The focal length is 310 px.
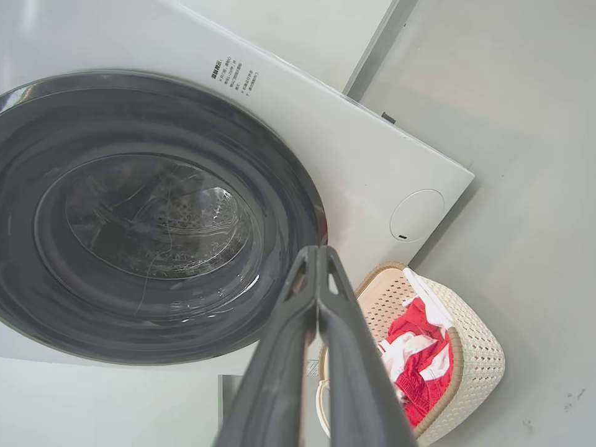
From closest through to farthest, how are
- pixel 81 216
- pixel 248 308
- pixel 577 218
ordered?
pixel 577 218, pixel 81 216, pixel 248 308

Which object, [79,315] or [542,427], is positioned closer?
[542,427]

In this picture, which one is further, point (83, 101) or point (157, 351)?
point (157, 351)

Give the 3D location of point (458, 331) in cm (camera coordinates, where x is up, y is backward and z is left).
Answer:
(-12.6, -33.1, -18.8)

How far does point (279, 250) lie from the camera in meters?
0.481

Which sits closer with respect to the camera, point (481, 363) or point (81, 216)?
point (481, 363)

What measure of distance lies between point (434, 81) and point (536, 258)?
50.1cm

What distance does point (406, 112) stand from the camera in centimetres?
78.0

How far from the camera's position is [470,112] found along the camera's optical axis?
58.2 centimetres

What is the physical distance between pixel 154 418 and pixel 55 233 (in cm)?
92.8

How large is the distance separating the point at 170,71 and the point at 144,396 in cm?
115.7

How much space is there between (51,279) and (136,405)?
0.855 meters

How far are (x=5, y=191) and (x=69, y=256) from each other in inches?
4.99

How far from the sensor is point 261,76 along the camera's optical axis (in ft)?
1.227

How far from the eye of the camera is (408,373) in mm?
444

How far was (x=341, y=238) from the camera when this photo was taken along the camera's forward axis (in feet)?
1.664

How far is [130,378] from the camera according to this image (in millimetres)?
1117

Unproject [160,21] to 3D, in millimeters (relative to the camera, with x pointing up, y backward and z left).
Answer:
(203, -334, 137)

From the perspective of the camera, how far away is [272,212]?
450 millimetres

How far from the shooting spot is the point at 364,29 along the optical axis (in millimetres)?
898

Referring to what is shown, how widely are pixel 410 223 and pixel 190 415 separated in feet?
3.585

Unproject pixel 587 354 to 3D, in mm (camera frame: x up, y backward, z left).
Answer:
(-152, -305, -339)

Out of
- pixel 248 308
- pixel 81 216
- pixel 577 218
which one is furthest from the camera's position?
pixel 248 308
